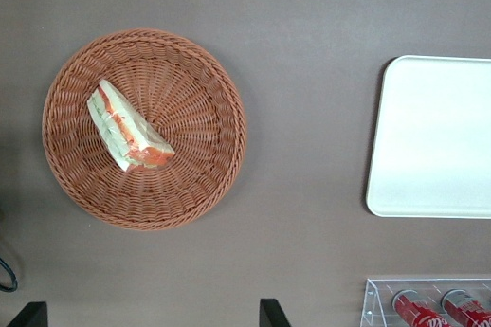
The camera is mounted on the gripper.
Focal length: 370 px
Any idea how wide the round reddish-brown basket is? -> 294mm
i need the depth for the cream tray -> 599mm
